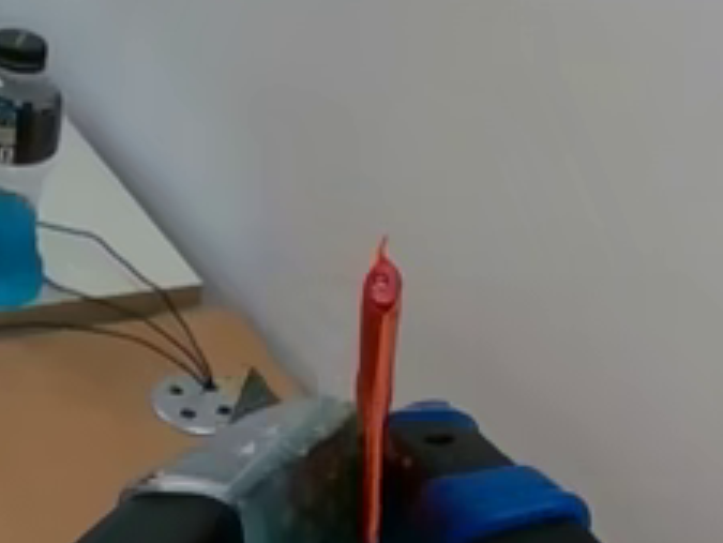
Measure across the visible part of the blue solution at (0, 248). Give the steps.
Actual span ~ 9.4 cm
Edges: (0, 191), (0, 306)
Span in pixels = 306 - 191 = 115 px
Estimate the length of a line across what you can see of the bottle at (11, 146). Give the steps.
Actual span ~ 22.8 cm
Edges: (2, 308), (19, 29)
Span in pixels = sqrt((19 - 2)**2 + (308 - 29)**2) = 280 px
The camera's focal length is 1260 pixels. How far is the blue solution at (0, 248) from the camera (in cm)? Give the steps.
Depth = focal length * actual span / span in pixels = 1260 * 9.4 / 115 = 103.0 cm
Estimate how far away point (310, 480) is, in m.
0.114
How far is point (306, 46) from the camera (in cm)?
97.4
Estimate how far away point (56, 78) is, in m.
1.314
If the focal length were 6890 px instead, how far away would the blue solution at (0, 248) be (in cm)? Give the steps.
Depth = focal length * actual span / span in pixels = 6890 * 9.4 / 115 = 563.2 cm
